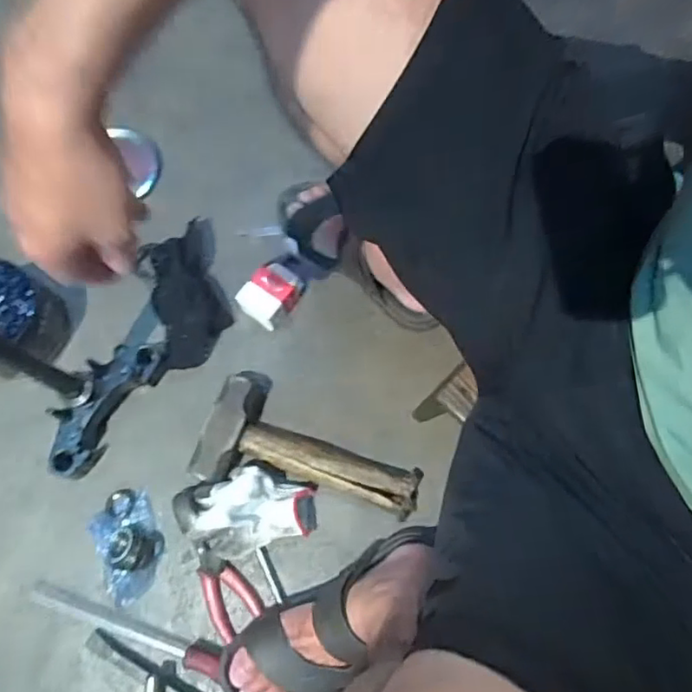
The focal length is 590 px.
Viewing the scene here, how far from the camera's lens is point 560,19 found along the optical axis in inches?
41.51

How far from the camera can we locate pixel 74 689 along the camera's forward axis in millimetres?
663

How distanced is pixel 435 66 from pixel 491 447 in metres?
0.287

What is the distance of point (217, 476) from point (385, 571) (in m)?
0.218

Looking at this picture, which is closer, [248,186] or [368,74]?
[368,74]

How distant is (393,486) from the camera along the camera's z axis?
2.223ft

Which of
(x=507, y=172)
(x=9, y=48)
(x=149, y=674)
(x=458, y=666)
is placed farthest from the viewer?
(x=149, y=674)

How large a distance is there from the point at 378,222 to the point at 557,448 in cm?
21.8

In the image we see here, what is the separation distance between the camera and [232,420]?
0.681 metres

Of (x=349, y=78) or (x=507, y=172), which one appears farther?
(x=507, y=172)

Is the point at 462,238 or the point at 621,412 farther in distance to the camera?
the point at 462,238

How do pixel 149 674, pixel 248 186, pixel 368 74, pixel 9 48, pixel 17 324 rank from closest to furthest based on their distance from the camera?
1. pixel 9 48
2. pixel 368 74
3. pixel 149 674
4. pixel 17 324
5. pixel 248 186

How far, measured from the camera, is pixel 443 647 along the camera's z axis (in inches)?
12.29

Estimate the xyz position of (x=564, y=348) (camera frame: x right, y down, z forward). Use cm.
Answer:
(15.6, 0.2, 42.4)

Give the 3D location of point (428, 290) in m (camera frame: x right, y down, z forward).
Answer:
(0.069, -0.047, 0.493)

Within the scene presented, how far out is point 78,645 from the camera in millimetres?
672

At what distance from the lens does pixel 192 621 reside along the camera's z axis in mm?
670

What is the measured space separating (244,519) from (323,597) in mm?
117

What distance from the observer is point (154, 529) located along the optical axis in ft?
2.304

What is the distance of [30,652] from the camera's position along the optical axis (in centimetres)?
67.0

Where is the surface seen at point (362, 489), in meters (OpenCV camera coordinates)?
(0.019, 0.163, 0.675)

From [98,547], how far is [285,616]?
0.245 meters

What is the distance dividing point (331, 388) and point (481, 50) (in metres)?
0.432
